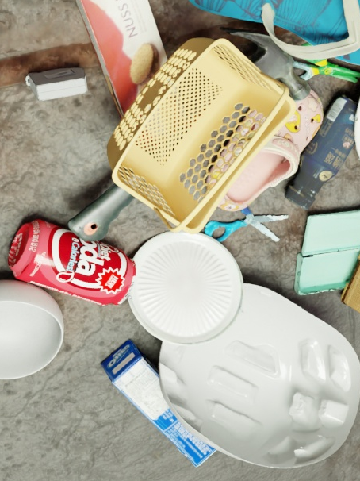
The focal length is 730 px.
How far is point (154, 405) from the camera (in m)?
1.02
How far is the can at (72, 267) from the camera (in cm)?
89.1
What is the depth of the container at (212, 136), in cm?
76.4
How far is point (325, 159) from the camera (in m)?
0.96
